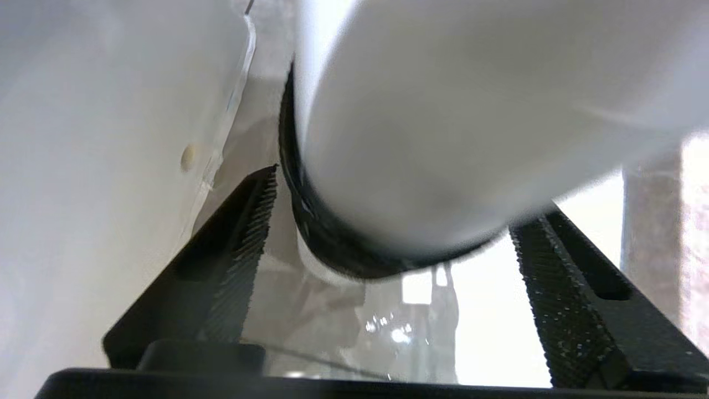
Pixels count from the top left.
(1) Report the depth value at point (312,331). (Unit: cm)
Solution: Around 23.6 cm
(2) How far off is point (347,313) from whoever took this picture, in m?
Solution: Around 0.242 m
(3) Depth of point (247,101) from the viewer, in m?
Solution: Around 0.271 m
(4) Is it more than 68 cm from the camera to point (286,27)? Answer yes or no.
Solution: No
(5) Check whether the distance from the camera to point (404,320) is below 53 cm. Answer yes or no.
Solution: Yes
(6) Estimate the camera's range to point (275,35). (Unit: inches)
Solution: Around 11.2 in
